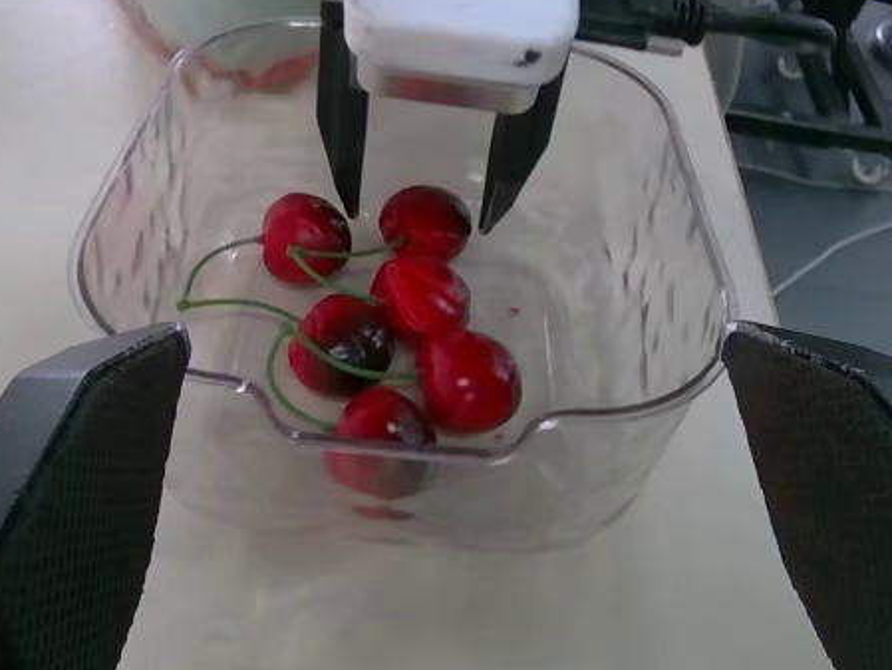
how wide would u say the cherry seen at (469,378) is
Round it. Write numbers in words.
three centimetres
